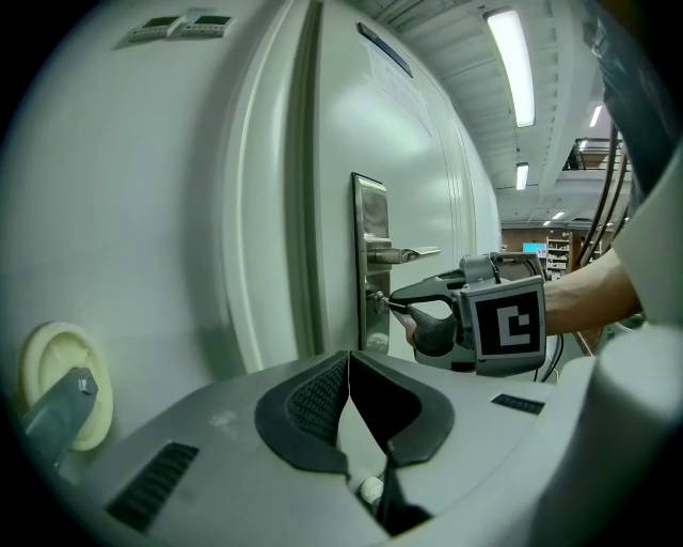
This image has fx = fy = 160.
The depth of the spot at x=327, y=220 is 197 millimetres.
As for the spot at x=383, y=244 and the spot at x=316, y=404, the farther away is the spot at x=383, y=244.
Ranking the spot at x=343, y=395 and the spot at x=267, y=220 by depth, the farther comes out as the spot at x=267, y=220.
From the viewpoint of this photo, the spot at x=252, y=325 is 160 millimetres away.
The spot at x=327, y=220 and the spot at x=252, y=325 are 152 millimetres apart.
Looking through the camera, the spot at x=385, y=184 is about 264 millimetres away.
